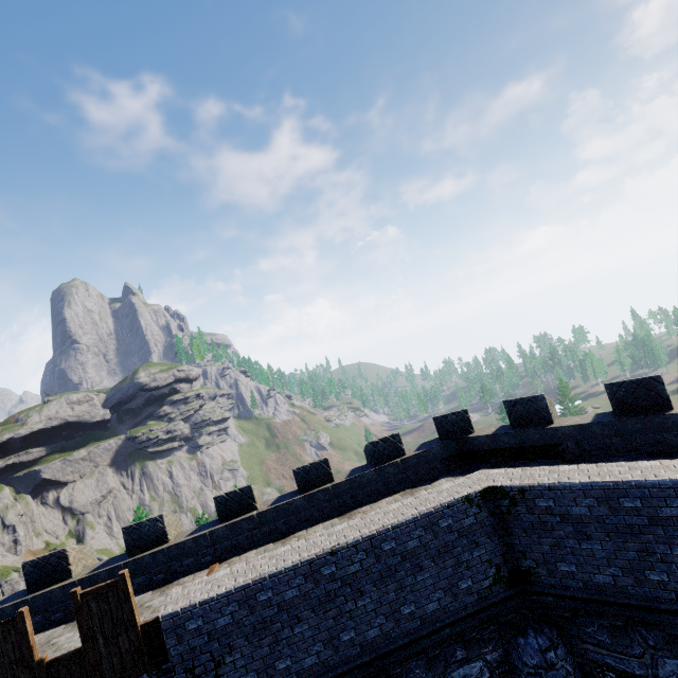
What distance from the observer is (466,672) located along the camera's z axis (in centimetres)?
848

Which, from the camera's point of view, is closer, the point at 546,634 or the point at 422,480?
the point at 546,634

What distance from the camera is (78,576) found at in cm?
1077

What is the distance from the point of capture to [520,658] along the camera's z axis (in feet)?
27.2

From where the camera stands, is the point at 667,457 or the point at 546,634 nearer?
the point at 546,634

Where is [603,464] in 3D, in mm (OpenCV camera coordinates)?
(6170, 2931, 7914)

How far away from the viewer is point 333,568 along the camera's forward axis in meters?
7.90

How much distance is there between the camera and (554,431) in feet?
36.5

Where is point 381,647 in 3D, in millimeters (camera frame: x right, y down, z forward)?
(991, 7131, 7828)

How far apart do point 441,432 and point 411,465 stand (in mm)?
1777

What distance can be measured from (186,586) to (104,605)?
1690 millimetres

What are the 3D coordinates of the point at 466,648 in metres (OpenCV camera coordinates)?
(3.17, 7.69, 8.41)

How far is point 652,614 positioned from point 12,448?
98694 millimetres

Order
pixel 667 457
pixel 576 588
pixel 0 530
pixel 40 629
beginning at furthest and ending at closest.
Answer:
pixel 0 530
pixel 40 629
pixel 667 457
pixel 576 588

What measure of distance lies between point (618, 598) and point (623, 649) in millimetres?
1718

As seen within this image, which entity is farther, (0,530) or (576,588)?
(0,530)

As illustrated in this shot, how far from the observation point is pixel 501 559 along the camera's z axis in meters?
8.42

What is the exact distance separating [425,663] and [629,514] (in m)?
6.03

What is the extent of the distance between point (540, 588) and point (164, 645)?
8.84 m

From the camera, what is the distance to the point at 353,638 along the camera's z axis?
7781 millimetres

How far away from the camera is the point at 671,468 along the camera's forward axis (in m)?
6.95

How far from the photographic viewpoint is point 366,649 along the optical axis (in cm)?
779

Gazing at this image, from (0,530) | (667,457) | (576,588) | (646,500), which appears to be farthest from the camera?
(0,530)
